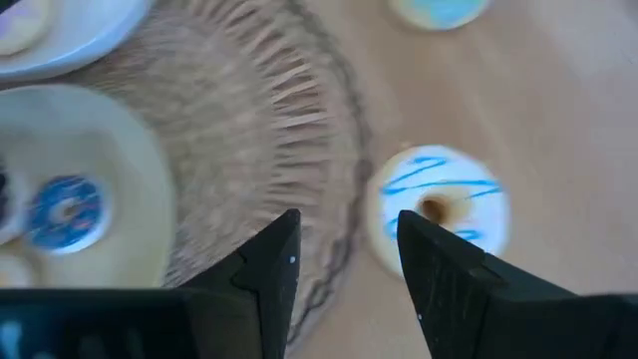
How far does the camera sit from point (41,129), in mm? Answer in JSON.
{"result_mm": 223}

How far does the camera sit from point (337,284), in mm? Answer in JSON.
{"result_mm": 199}

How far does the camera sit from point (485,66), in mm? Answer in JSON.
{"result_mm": 247}

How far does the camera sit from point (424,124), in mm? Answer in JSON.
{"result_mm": 234}

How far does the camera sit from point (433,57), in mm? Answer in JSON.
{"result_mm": 251}

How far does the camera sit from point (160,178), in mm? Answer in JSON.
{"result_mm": 199}

